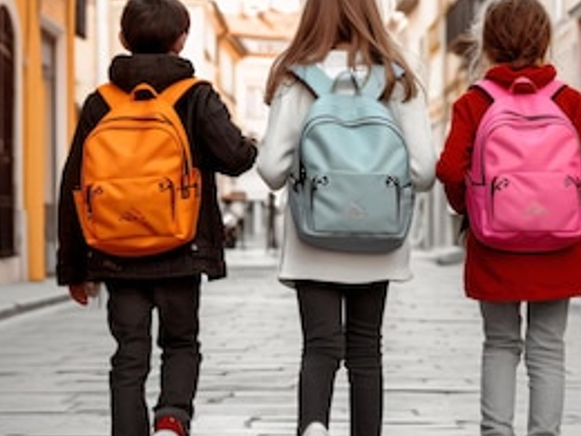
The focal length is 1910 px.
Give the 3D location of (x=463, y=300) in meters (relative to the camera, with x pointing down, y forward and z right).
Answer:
(0.89, 20.67, 1.87)

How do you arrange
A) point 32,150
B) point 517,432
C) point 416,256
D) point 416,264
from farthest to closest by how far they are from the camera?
point 416,256
point 416,264
point 32,150
point 517,432

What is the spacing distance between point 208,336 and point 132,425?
875 centimetres

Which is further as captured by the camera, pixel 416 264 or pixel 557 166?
pixel 416 264

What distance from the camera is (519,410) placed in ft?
30.2

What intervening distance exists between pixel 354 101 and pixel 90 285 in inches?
48.6

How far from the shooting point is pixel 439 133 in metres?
56.4

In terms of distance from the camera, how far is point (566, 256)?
603 cm

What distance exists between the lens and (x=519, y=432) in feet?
27.0

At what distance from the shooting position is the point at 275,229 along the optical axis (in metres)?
51.9

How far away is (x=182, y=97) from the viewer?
6.16 metres

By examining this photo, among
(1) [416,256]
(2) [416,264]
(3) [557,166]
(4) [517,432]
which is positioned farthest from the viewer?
(1) [416,256]

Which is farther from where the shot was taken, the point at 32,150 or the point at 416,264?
the point at 416,264

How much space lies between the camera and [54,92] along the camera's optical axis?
29.5 meters

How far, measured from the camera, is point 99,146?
6093 mm

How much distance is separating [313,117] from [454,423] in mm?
3110

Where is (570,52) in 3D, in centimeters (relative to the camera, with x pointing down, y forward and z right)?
(-279, 3222, 473)

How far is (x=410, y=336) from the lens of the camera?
47.9 feet

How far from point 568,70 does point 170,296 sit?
27323 mm

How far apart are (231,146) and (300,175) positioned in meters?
0.31

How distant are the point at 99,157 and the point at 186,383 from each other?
795 mm

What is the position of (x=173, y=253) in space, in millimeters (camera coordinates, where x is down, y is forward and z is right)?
(115, 6148, -376)

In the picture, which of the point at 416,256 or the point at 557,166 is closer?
the point at 557,166
